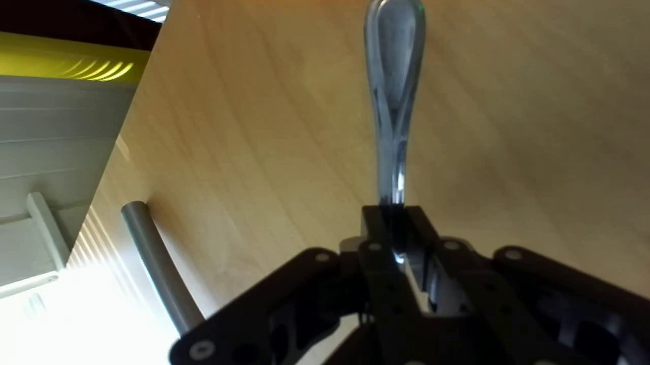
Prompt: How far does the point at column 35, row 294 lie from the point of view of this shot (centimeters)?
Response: 61.2

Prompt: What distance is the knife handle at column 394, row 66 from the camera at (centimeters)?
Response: 15.1

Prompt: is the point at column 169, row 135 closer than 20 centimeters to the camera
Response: No.

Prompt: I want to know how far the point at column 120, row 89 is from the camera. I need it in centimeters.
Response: 93.8

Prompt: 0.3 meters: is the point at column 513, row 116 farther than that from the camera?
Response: No.

